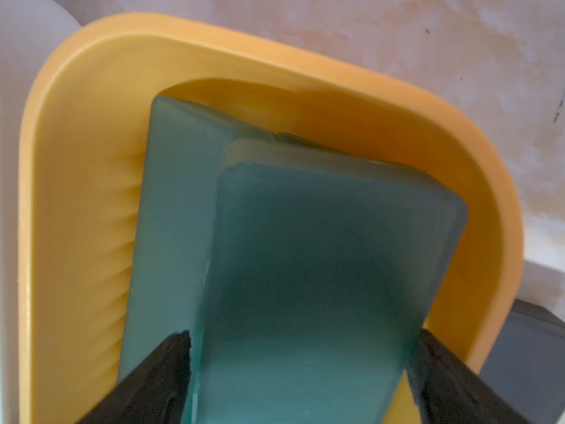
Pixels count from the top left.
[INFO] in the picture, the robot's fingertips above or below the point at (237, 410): Above
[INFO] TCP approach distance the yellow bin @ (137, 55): 0.04 m
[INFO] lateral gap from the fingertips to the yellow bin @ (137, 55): Left 0.05 m
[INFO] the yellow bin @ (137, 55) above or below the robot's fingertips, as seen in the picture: Above
